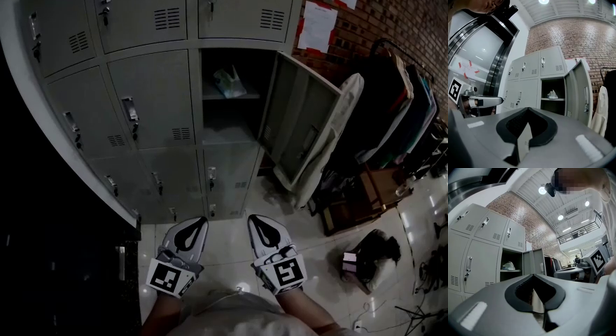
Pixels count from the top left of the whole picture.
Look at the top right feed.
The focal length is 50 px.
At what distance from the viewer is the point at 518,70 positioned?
29.81 inches

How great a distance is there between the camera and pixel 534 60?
0.674 metres

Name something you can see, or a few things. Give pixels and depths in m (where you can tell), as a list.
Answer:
- white coat (600, 112)
- open door (580, 94)
- bag (552, 94): 0.494 m

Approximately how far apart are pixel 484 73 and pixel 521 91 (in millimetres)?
730

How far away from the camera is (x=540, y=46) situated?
50.40 inches

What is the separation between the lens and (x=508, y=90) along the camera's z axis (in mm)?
745

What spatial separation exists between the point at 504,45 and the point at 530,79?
1180mm

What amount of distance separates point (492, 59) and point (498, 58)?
135mm

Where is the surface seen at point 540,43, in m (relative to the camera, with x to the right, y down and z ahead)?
(0.288, -1.291, 1.323)

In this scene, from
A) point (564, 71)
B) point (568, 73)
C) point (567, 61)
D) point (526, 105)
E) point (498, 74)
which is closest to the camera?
point (568, 73)

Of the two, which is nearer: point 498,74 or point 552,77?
point 552,77

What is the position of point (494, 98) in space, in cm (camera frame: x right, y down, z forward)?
(-11.5, 4.6, 13.2)

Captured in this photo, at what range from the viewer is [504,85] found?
2.675 feet

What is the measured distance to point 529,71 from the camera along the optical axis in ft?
2.164

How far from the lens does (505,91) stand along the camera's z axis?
0.775 m

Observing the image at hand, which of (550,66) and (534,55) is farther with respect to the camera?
(534,55)

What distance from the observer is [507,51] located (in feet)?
2.871

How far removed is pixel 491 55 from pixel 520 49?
84.4 cm
